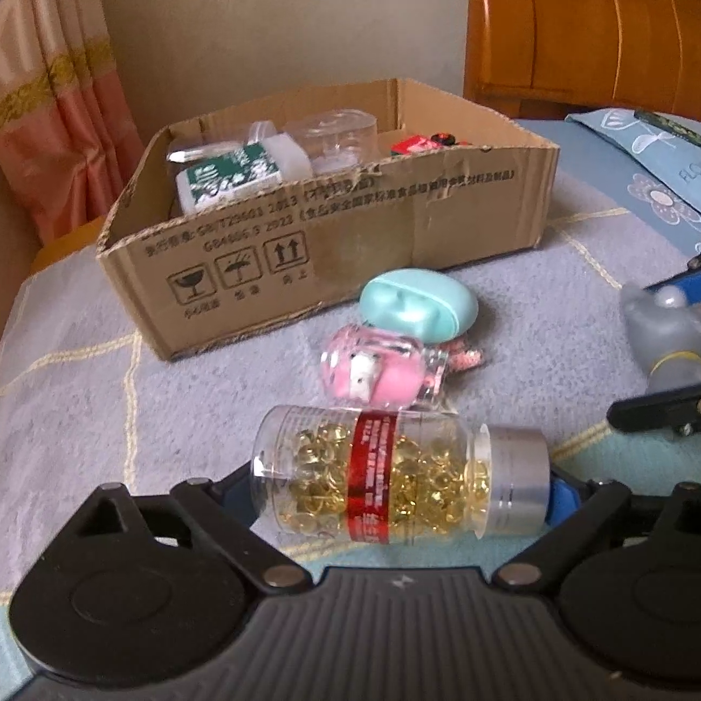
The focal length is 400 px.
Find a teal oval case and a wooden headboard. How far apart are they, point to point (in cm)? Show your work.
Teal oval case: at (418, 313), depth ≈ 16.6 cm
Wooden headboard: at (622, 48), depth ≈ 61.1 cm
Offset across the image ≈ 87.9 cm
Depth offset = 61.1 - 16.6 = 44.5 cm
Straight-line distance = sqrt(offset across the image^2 + depth offset^2) = sqrt(87.9^2 + 44.5^2) = 98.5 cm
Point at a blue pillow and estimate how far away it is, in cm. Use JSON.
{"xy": [676, 161], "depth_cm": 50.3}
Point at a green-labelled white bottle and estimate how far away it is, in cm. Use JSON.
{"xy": [234, 172], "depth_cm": 19.8}
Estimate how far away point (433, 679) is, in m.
0.036
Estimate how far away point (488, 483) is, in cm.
10.1
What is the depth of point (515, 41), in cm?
56.6
